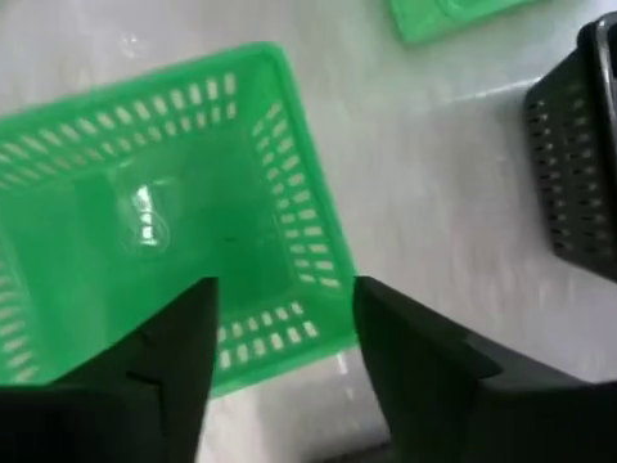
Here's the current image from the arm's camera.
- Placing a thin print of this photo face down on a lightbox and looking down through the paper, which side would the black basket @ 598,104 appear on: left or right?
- Left.
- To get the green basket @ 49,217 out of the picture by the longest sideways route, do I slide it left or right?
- Right.
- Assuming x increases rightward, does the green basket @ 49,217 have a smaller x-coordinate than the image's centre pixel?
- Yes.
